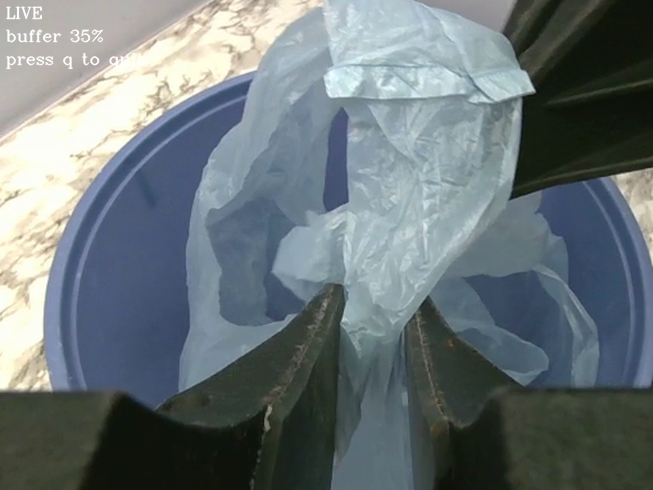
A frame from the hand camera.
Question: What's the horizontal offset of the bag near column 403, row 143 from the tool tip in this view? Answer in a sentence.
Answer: With respect to the gripper tips, the lateral displacement of the bag near column 403, row 143 is 8 mm right.

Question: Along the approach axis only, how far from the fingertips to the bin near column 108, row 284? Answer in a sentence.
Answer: Projected onto the approach axis, the distance from the fingertips to the bin near column 108, row 284 comes to 55 mm.

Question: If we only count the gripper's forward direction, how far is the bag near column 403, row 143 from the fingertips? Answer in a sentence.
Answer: Along the gripper's pointing direction, the bag near column 403, row 143 lies ahead of the fingertips by 15 mm.

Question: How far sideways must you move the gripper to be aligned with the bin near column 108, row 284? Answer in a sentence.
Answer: In the left-right direction, the bin near column 108, row 284 is displaced from the claw by 119 mm left.

